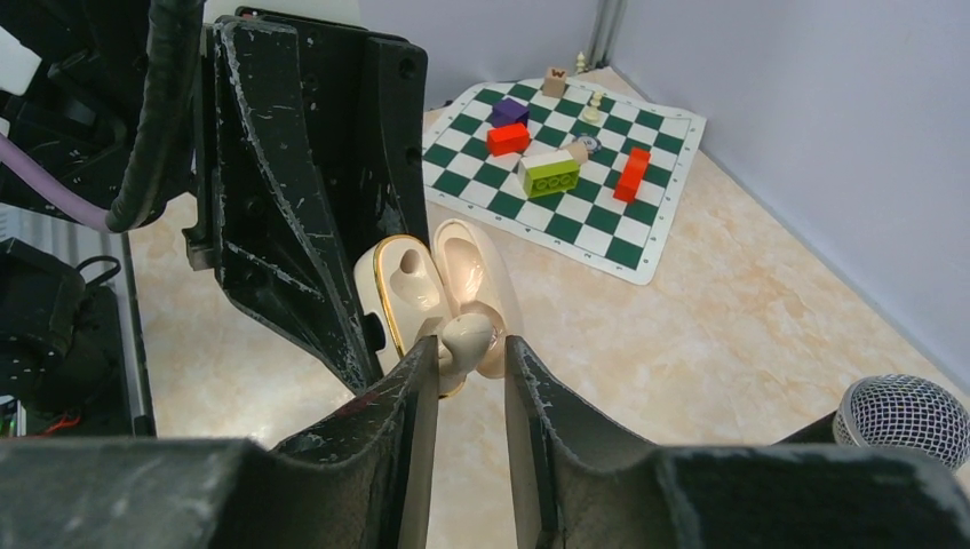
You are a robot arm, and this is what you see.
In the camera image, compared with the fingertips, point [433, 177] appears higher.
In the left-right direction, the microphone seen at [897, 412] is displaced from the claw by 0.199 m to the right.
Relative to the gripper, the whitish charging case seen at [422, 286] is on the left.
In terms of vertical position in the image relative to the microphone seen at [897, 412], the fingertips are further up.
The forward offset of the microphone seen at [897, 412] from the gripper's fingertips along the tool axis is 0.019 m.
